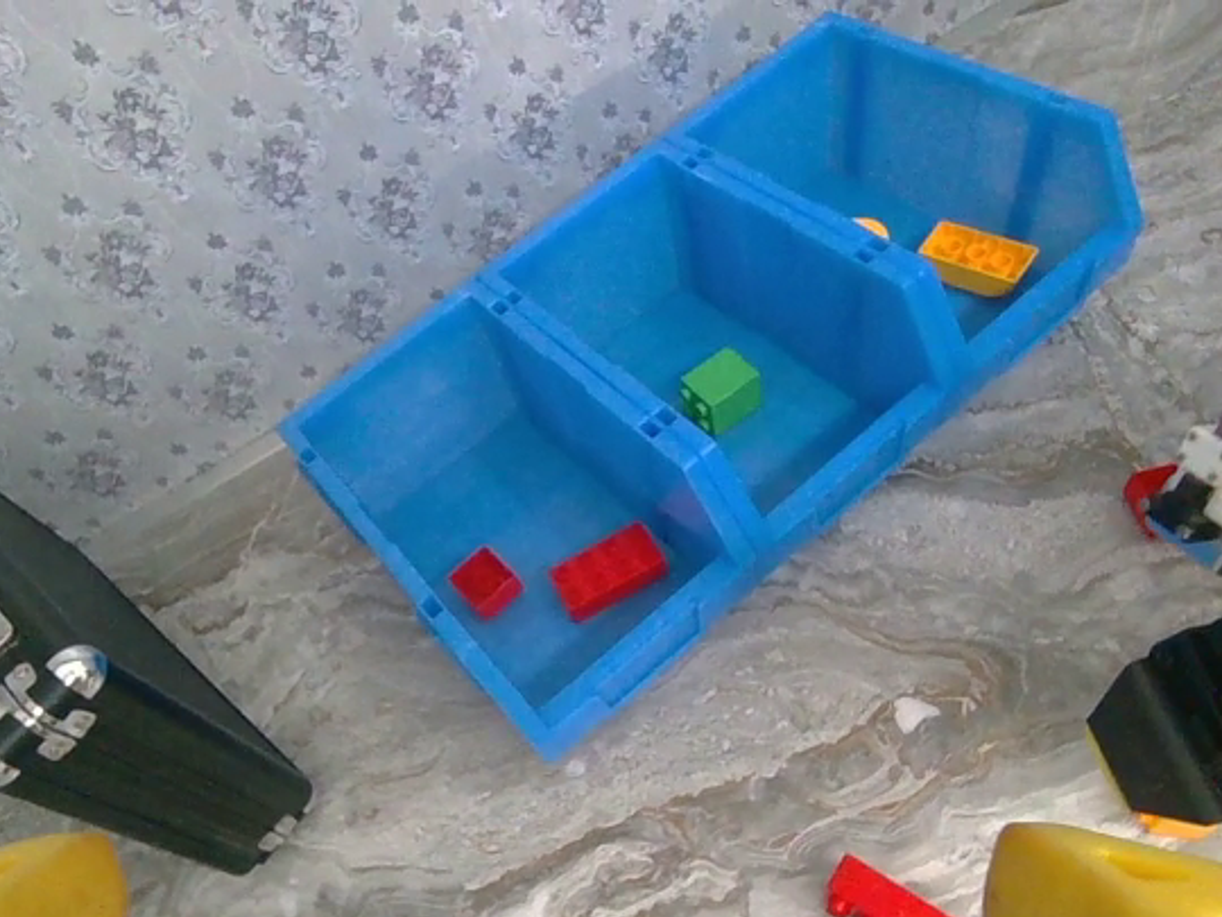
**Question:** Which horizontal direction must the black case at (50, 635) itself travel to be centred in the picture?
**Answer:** Right

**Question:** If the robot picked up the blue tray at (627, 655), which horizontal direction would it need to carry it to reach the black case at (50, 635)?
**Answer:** Left

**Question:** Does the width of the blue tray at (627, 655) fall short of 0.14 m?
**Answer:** No

